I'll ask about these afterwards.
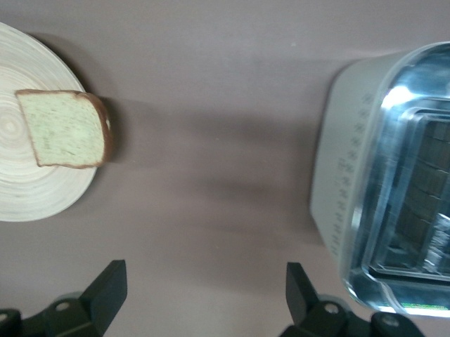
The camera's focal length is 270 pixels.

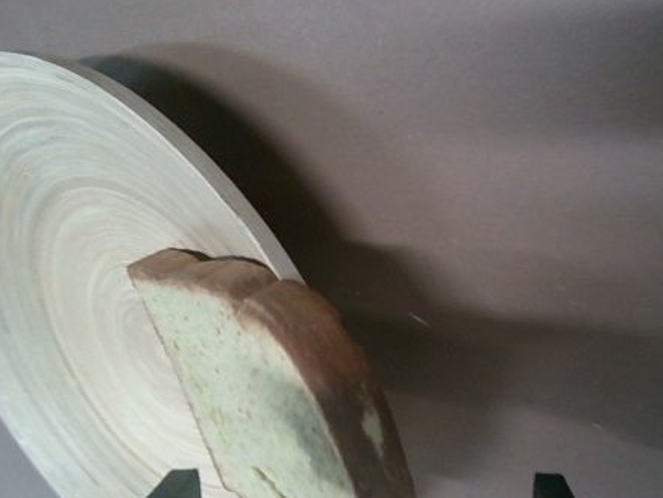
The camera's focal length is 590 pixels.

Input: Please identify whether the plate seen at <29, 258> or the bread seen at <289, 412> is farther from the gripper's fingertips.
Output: the plate
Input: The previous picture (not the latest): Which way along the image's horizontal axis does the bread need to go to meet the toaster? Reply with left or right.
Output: right
